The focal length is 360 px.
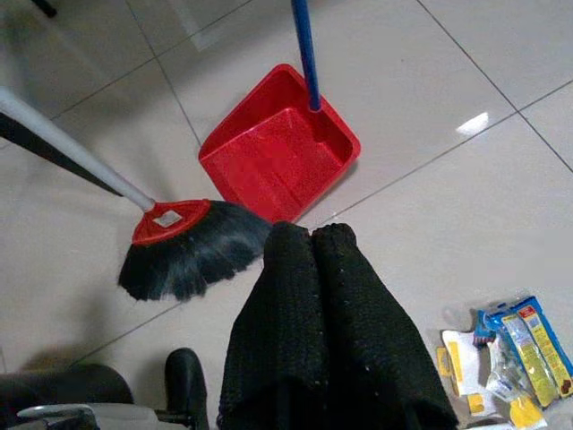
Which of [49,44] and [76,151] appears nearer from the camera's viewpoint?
[76,151]

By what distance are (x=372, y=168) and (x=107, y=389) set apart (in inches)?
24.56

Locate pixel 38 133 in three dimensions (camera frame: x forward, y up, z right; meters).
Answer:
(0.400, 0.087, -0.273)

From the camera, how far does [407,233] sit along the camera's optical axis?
0.65 meters

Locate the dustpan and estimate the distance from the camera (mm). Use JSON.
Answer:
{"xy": [278, 148], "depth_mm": 732}

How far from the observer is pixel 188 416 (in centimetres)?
61.0

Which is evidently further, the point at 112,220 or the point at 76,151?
the point at 112,220

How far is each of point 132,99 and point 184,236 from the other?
0.40 metres

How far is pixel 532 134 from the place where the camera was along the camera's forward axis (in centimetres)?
65.7

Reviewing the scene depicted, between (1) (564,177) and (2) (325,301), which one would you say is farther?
(1) (564,177)

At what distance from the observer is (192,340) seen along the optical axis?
675 mm

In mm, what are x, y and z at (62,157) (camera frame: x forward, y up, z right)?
(610, 91, -375)

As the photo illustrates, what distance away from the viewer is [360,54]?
76.0 centimetres

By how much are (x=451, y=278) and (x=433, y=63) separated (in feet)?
1.42

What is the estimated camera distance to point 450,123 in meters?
0.69

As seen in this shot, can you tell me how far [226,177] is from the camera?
738 mm

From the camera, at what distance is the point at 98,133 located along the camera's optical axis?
845 millimetres

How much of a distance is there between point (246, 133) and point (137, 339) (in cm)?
46.0
